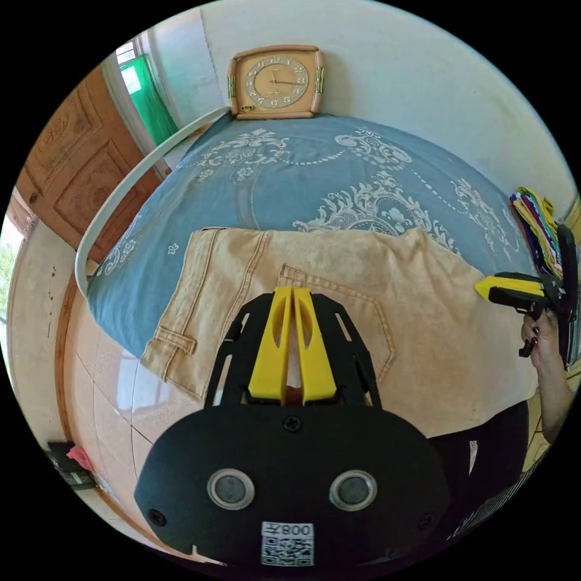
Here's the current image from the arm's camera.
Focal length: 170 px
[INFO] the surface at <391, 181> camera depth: 32.8 centimeters
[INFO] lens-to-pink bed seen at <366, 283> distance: not in the image
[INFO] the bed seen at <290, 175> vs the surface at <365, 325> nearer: the surface at <365, 325>
